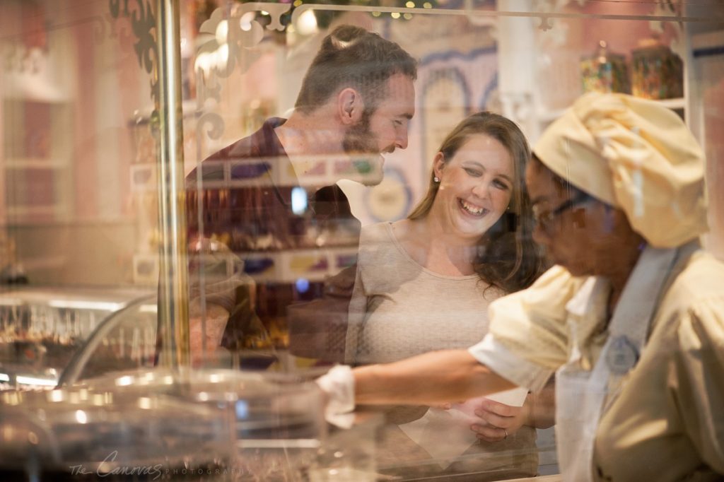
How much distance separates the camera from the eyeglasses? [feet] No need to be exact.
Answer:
Looks like 7 ft.
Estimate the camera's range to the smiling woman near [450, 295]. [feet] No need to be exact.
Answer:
Somewhere near 7 ft.
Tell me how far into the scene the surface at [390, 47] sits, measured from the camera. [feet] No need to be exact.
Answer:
7 ft from the camera.
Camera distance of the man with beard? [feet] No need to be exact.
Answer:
Depth: 7 ft.
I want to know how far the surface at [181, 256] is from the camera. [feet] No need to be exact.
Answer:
I'd say 7 ft.
